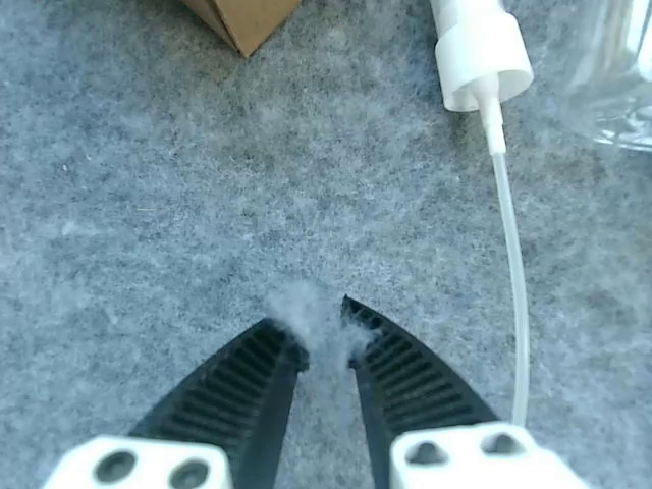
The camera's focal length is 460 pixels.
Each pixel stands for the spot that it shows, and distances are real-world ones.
The segment joining the point at column 647, row 295 and the point at column 425, row 316 has a length of 2.3 inches.
The z-distance from the camera to the point at column 16, row 361 is 5.7 inches.
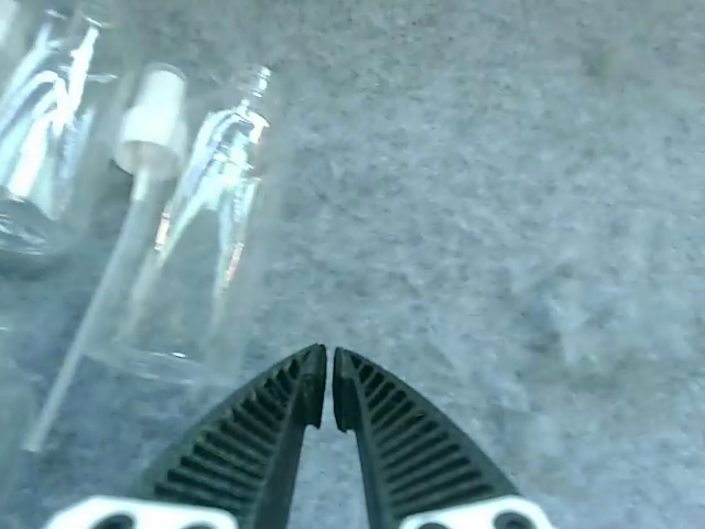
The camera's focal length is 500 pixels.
The segment joining the point at column 384, row 237 and the point at column 30, row 300 has a length of 4.8 inches.
The z-distance from the camera to the point at column 602, row 82 is 9.6 inches.
